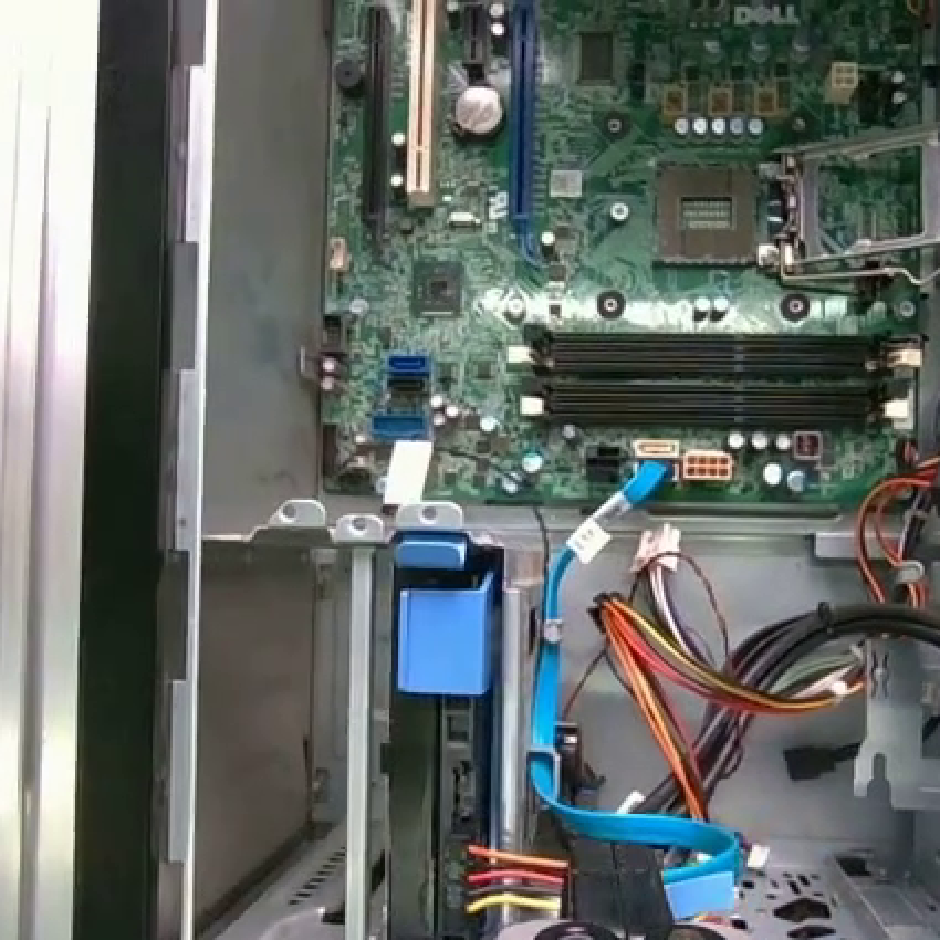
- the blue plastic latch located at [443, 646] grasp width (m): 0.023
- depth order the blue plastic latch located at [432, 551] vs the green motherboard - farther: green motherboard
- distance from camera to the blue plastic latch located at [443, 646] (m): 0.220
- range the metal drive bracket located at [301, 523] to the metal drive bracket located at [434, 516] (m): 0.034
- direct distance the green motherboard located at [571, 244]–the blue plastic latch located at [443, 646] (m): 0.209
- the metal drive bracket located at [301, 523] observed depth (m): 0.222
